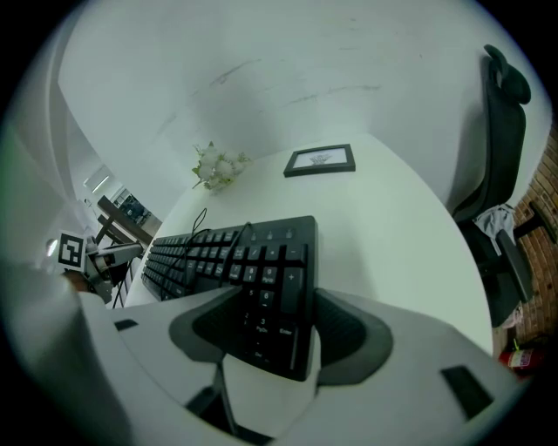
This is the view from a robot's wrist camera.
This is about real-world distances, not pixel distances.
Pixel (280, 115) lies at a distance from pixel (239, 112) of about 12.7 centimeters.
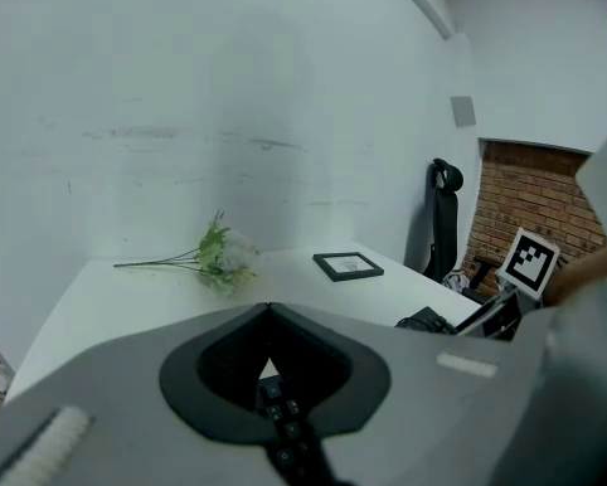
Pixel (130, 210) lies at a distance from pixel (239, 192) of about 25.6 centimeters.
